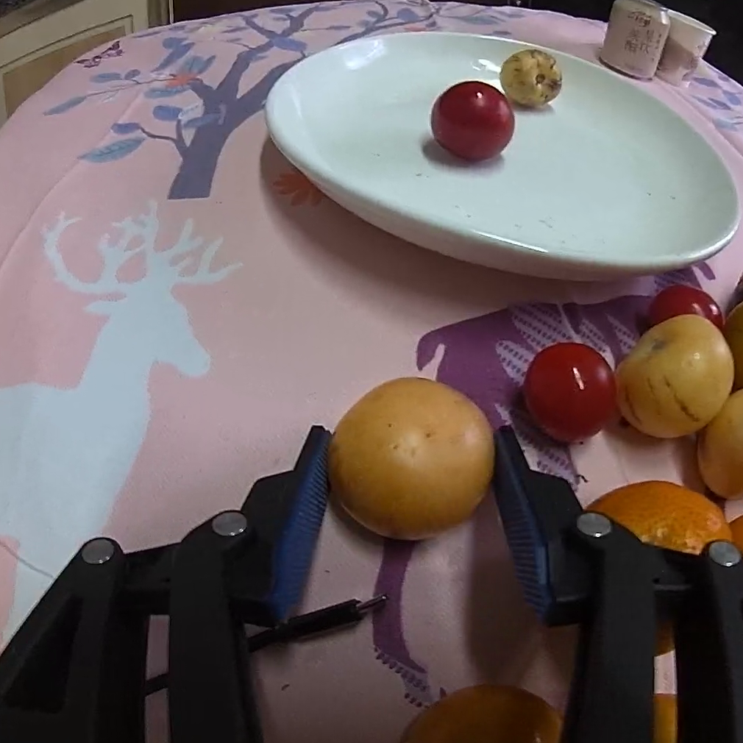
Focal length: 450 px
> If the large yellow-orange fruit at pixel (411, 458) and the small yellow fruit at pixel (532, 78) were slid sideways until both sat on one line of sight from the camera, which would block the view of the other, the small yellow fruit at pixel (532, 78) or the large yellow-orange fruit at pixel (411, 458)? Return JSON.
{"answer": "the large yellow-orange fruit"}
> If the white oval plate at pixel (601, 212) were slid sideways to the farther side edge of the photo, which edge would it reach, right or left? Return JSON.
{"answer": "left"}
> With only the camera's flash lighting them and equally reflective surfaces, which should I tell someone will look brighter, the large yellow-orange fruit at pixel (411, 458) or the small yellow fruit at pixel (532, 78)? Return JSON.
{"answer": "the large yellow-orange fruit"}
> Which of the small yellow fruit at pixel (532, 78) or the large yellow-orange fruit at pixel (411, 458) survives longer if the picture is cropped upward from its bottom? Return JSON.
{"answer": "the small yellow fruit"}
